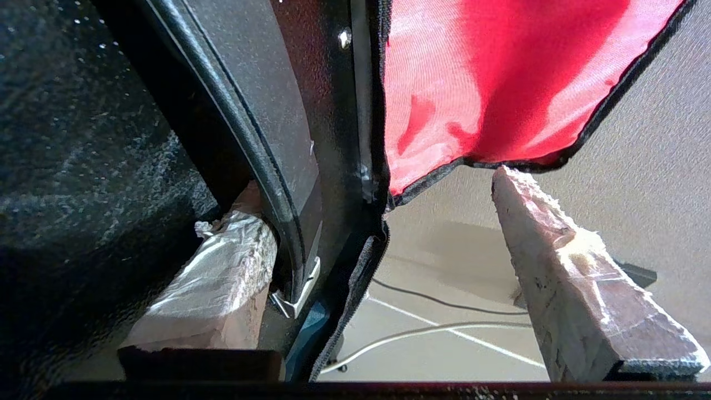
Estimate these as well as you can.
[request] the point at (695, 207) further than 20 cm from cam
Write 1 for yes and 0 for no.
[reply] 1
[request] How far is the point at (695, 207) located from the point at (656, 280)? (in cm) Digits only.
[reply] 11.1
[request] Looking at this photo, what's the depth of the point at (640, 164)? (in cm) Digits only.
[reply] 28.0
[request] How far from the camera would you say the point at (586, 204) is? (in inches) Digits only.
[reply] 13.1
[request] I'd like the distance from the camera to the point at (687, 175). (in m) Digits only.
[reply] 0.266
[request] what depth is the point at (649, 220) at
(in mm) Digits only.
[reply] 312
